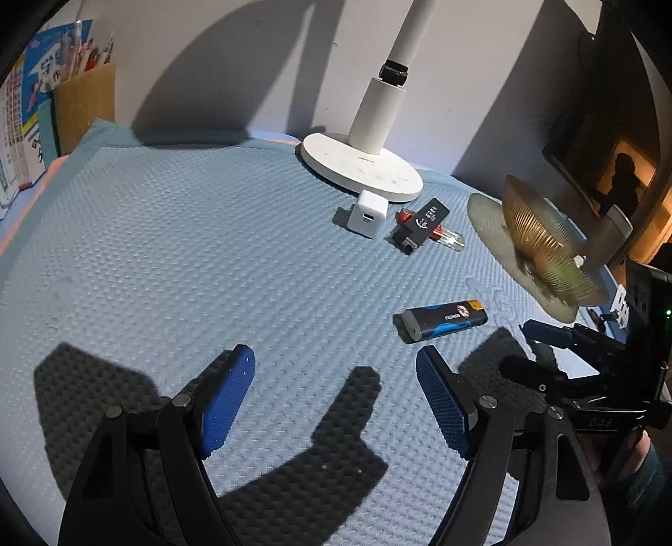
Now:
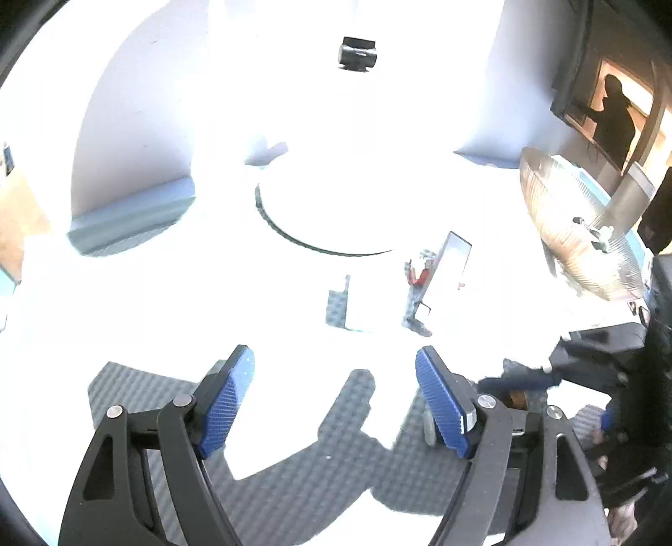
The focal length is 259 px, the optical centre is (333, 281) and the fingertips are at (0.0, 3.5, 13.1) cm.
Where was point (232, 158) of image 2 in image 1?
[280, 125]
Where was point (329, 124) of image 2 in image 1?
[360, 121]
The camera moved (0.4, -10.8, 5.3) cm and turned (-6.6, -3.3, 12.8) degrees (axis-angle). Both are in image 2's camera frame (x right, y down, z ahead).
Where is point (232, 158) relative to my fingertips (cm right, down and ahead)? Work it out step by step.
Same point in image 1: (280, 125)
Lens distortion: too large to triangulate
Depth by eye ≈ 26.3 cm
Right of the camera ≈ -11.9 cm
Down from the camera ≈ -14.5 cm
Offset = (right, down, depth) − fingertips = (-11.9, -14.5, 26.3) − (0.0, 3.5, 13.1) = (-11.9, -18.0, 13.2) cm
Between the fingers? no
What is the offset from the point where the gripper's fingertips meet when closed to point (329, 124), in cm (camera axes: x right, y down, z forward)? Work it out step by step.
Same point in image 1: (360, 121)
Lens distortion: too large to triangulate
Depth by eye ≈ 27.0 cm
Right of the camera ≈ -0.5 cm
Down from the camera ≈ -18.8 cm
Offset = (right, down, depth) − fingertips = (-0.5, -18.8, 27.0) − (0.0, 3.5, 13.1) = (-0.5, -22.3, 13.9) cm
Between the fingers? no
